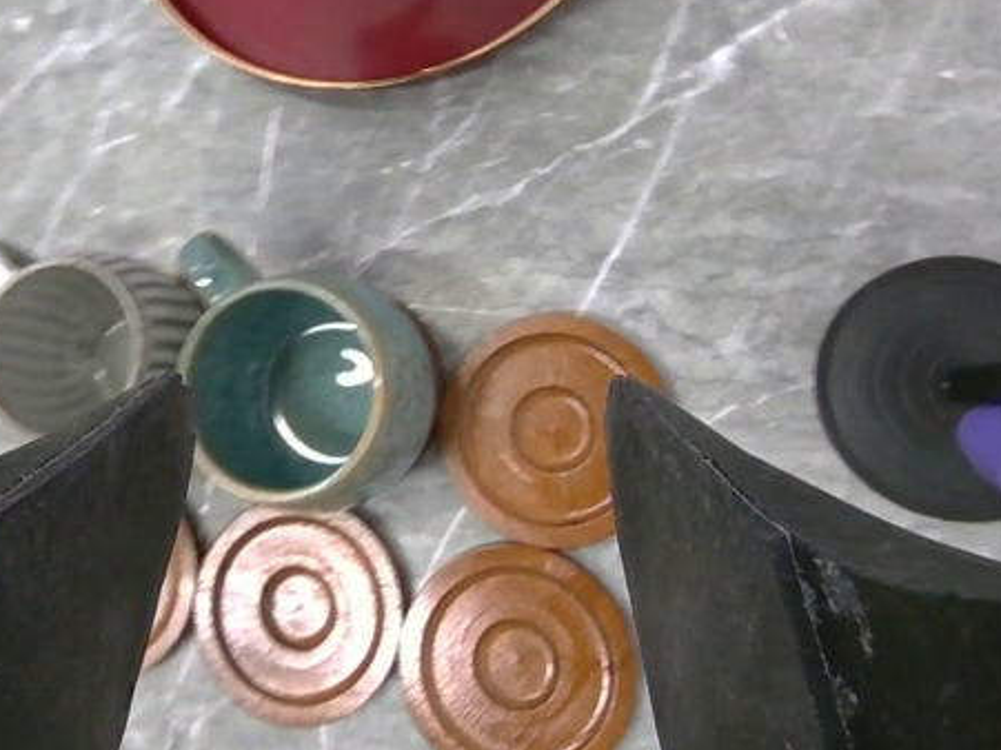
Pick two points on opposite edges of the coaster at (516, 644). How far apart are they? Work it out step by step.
Real span ≈ 10.9 cm
Opposite edges: (436, 749), (601, 584)
Span in the image = √((601 - 436)² + (749 - 584)²) = 233 px
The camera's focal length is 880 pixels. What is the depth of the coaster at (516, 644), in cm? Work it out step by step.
Distance from the camera = focal length · real span / span in the image = 880 · 10.9 / 233 = 41.2 cm
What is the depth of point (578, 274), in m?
0.432
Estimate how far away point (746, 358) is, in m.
0.408
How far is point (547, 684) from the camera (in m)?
0.400
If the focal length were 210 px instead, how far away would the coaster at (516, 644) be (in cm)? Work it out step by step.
Distance from the camera = focal length · real span / span in the image = 210 · 10.9 / 233 = 9.8 cm
